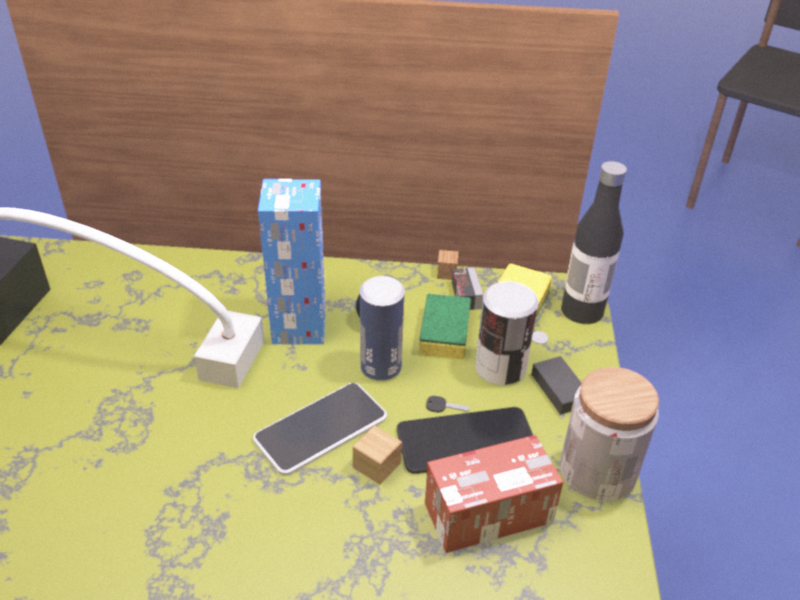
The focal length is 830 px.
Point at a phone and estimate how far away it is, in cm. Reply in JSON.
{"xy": [458, 434], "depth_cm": 97.9}
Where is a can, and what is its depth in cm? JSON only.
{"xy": [505, 332], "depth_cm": 99.0}
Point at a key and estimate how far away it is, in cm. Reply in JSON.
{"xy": [441, 405], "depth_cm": 102.0}
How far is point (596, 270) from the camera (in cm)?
108.4
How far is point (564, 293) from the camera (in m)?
1.148
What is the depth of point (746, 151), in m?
3.223
